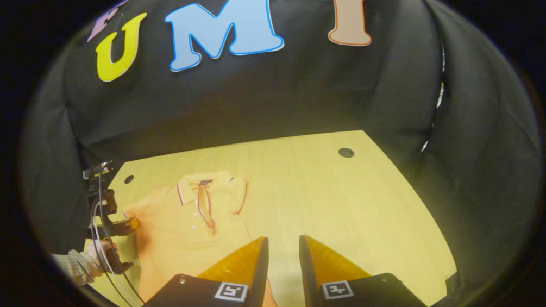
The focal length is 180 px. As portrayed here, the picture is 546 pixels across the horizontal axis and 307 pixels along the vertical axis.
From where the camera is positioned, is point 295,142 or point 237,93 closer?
point 237,93

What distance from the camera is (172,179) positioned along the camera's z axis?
20.89 inches

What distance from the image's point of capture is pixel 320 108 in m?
0.58

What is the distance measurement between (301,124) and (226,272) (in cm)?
60.3

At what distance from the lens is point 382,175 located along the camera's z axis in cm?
43.8

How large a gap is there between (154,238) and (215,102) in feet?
1.61

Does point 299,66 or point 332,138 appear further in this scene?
point 332,138

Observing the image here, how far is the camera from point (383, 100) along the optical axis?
52.5cm

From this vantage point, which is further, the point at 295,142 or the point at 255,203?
the point at 295,142

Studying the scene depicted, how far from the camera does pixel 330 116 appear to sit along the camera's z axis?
61.1 centimetres

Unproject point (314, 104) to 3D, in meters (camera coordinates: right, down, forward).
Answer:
(0.140, -0.196, 0.568)

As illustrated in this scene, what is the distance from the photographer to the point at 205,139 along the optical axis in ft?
2.09

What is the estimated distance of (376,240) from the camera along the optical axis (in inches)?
10.76

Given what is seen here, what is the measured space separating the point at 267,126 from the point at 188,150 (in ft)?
1.14

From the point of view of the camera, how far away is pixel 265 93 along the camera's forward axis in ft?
1.72

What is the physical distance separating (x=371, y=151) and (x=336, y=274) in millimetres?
569

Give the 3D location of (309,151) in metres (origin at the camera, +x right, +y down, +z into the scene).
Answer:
(0.124, -0.009, 0.586)

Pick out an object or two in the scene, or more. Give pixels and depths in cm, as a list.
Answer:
- shirt (179,227): 35.4 cm
- table (369,222): 31.8 cm
